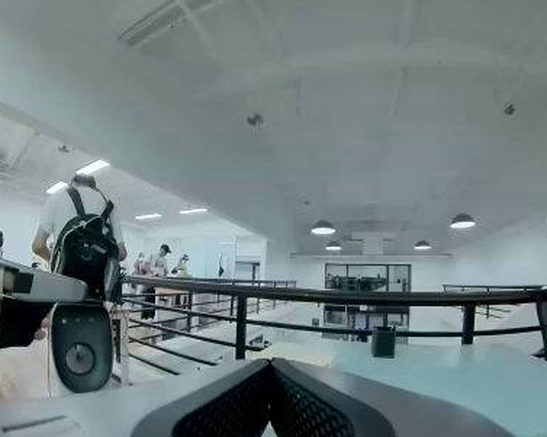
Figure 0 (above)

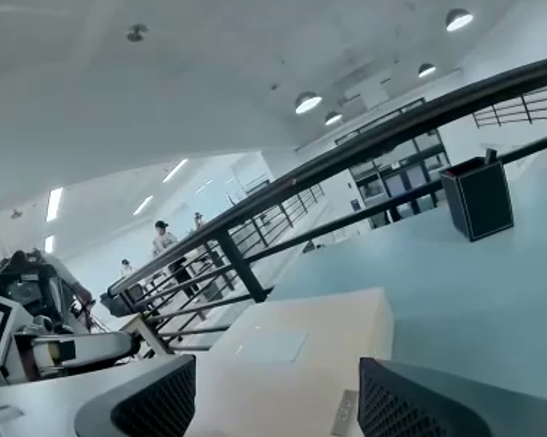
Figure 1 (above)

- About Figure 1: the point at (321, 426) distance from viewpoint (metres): 0.11
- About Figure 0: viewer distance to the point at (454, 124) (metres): 2.75
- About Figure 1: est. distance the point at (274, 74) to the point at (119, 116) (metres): 2.87
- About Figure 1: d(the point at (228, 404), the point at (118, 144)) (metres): 2.95
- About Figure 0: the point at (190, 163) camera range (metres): 3.10
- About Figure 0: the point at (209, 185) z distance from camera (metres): 3.50
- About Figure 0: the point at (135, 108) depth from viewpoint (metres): 2.26
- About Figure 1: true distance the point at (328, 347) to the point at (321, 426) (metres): 0.08
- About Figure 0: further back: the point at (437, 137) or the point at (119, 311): point at (437, 137)
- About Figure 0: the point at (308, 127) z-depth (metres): 3.41
